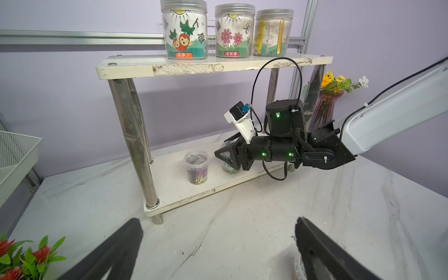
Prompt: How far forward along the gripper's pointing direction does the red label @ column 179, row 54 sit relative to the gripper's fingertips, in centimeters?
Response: roughly 26.1 cm

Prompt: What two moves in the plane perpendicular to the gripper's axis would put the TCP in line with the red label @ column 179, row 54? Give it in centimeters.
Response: left 7.5 cm, then up 8.5 cm

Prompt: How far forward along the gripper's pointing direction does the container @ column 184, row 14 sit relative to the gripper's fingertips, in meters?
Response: roughly 0.259 m

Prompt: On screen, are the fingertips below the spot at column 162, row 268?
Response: no

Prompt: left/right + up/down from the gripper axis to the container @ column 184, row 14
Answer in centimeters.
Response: left 5.9 cm, then up 14.2 cm

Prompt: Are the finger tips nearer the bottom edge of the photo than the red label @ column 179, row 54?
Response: yes

